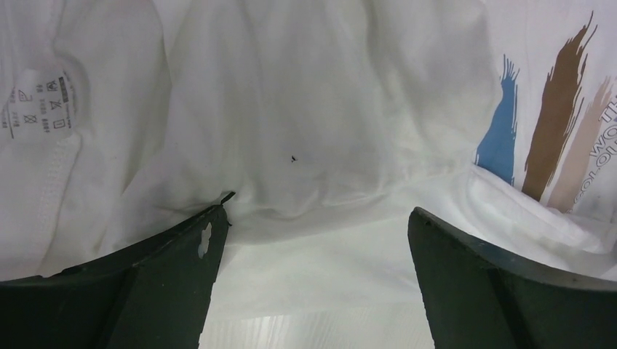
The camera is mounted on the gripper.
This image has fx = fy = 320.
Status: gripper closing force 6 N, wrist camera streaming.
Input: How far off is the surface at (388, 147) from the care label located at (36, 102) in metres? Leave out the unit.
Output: 0.145
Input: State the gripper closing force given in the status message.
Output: 6 N
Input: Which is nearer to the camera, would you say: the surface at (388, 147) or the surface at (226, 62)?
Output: surface at (226, 62)
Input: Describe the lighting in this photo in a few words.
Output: Dim and uneven, with soft shadows
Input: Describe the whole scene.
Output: Two dark gripper fingers reach in from the bottom of the view over rumpled white fabric. A white label with small printed symbols is at the left, and blue, brown and tan brush-stroke marks with some lettering are printed on the fabric at the right. A pale surface shows at the bottom between the fingers.
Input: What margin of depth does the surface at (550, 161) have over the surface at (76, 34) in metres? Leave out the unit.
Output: 0.130
